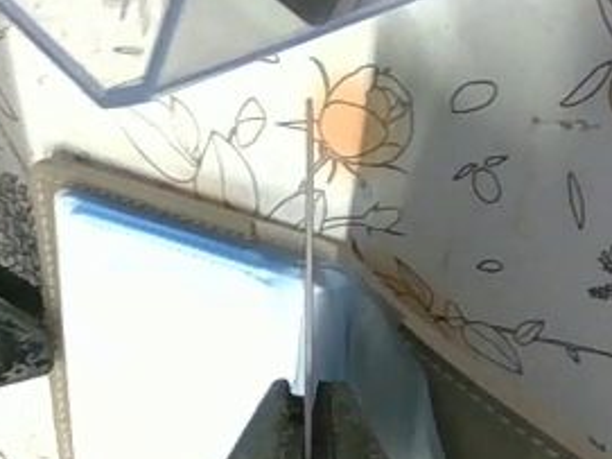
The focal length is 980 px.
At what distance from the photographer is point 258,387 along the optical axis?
0.19 meters

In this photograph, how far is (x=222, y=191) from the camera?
7.34 inches

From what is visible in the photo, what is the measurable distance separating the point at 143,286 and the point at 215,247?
0.92 inches

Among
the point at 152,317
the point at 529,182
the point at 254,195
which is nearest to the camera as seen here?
the point at 529,182

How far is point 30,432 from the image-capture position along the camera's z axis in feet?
0.85

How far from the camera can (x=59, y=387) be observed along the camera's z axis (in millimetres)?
240

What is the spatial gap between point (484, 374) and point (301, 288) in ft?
0.12

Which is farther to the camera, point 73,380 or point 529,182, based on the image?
point 73,380

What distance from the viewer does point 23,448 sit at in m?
0.27

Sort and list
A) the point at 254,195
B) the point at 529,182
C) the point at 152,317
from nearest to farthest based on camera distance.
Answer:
the point at 529,182
the point at 254,195
the point at 152,317

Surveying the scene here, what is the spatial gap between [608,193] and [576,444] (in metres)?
0.04

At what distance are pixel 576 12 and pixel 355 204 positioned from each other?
5.1 cm

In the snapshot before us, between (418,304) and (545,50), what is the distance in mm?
50

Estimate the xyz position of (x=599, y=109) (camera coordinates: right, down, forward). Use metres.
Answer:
(0.041, -0.017, 0.138)

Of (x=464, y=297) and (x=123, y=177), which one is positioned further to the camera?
(x=123, y=177)

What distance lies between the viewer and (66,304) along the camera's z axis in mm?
224

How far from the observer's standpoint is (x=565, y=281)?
15.0 centimetres

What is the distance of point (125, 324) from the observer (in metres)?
0.21

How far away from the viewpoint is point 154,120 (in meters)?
0.19

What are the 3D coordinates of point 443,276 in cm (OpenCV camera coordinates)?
(2.3, 0.8, 16.3)

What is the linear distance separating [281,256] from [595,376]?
0.06 m

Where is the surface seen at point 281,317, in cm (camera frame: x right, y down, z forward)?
(-0.5, 1.7, 18.4)

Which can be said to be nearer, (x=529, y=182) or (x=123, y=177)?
(x=529, y=182)
